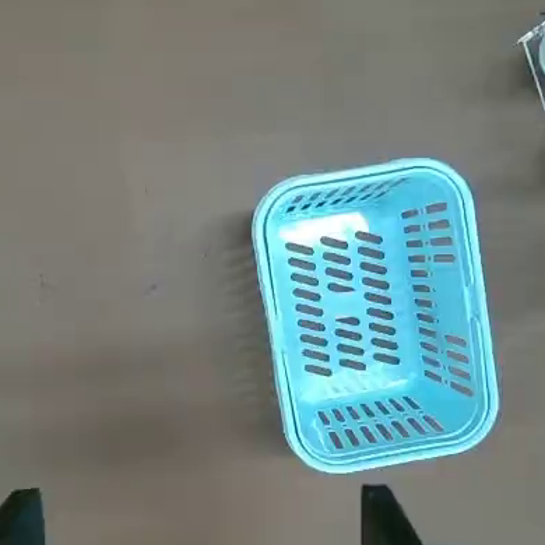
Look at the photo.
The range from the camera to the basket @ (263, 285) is 19.1 inches.
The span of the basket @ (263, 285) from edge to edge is 7.9 inches.
